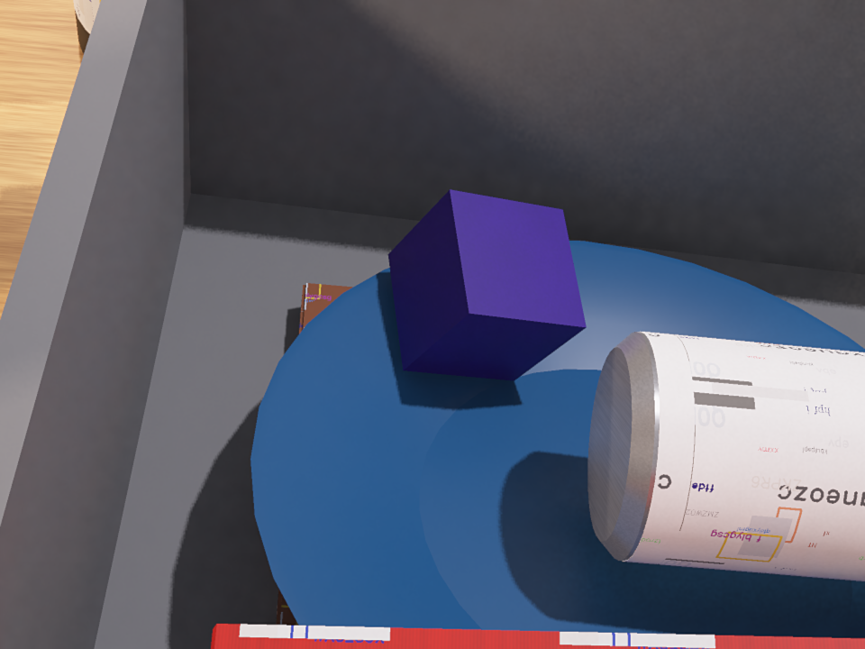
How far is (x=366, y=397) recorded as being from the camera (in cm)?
31.8

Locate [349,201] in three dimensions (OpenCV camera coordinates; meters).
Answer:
(-0.027, -0.040, 0.396)

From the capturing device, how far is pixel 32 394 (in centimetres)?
20.8

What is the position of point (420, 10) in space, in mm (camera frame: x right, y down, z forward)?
(-3, -86, 334)

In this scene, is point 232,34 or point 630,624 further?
point 232,34

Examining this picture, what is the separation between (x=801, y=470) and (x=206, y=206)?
21.4cm

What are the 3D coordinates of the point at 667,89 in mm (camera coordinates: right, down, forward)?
(68, -68, 354)

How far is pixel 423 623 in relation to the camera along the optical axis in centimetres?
27.0

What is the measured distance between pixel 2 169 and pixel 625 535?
0.24 metres

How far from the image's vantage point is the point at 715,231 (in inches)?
15.80

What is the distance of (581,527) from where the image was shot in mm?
307

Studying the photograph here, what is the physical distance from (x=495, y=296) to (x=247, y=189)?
0.396 feet

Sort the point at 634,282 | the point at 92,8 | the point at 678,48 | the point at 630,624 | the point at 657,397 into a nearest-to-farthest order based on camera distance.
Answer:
1. the point at 657,397
2. the point at 630,624
3. the point at 678,48
4. the point at 634,282
5. the point at 92,8

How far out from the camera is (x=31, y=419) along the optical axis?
0.21 m

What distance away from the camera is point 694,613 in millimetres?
293

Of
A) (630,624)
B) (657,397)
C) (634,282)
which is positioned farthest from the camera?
(634,282)

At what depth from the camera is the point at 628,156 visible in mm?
375

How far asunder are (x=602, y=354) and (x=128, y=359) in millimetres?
136

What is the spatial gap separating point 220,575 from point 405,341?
0.08 m

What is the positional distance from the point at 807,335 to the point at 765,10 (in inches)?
3.82

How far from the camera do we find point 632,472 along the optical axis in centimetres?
26.0

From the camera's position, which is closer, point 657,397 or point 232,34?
point 657,397
